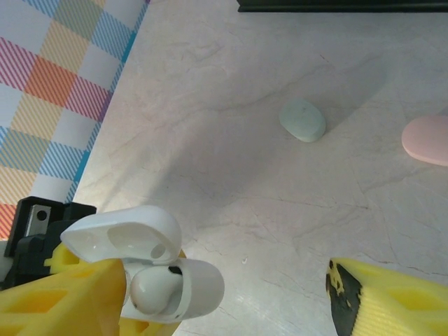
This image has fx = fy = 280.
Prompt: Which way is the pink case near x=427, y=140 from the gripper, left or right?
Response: Right

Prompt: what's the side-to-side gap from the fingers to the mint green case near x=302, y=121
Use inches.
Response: Right 3.7 inches

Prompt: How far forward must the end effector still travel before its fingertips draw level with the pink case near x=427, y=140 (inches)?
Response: 6.4 inches

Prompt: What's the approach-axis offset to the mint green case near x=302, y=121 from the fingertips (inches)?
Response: 9.7 inches

